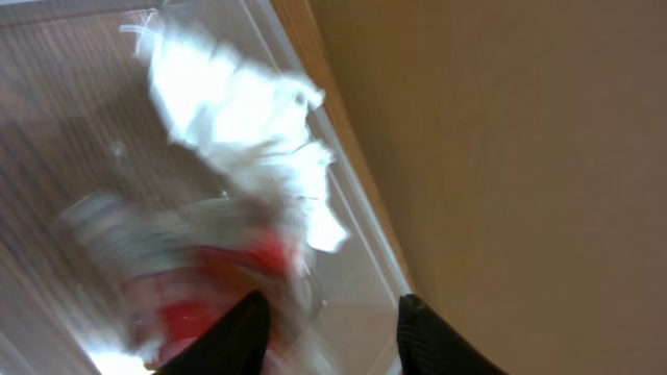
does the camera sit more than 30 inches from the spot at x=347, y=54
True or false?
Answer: false
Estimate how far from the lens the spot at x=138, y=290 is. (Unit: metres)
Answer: 0.22 metres.
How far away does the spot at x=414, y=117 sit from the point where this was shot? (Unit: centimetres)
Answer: Somewhere near 35 centimetres.
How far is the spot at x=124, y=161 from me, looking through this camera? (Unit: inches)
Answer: Its depth is about 9 inches.
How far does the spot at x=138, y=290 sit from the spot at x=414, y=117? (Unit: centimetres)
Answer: About 28 centimetres apart.
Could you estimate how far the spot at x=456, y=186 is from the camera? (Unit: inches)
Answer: Looks like 14 inches.
